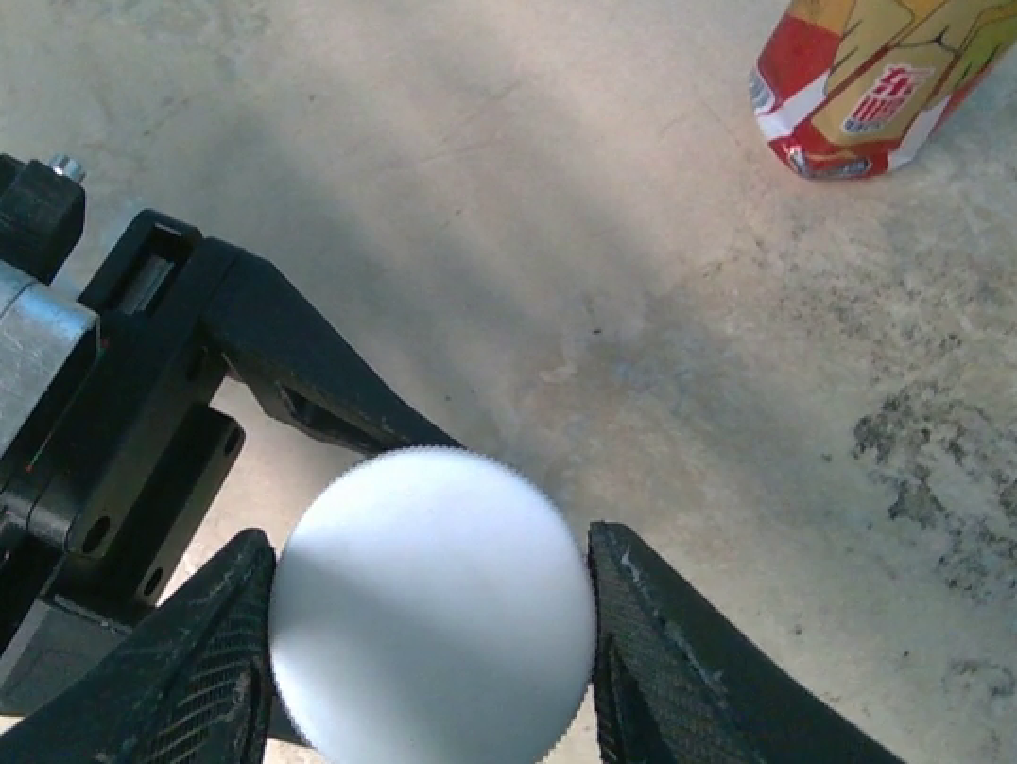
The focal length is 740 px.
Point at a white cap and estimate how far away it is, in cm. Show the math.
Position in the image: (433, 611)
Opposite edges: (271, 609), (594, 609)
Span in the image = 594 - 271 = 323 px
Actual span ≈ 3.8 cm
Distance from the camera = focal length × actual span / span in the image = 740 × 3.8 / 323 = 8.7 cm
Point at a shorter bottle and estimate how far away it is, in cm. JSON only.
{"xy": [904, 14], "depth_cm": 23.3}
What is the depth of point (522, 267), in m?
0.322
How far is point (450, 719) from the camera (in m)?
0.082
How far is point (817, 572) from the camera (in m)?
0.272
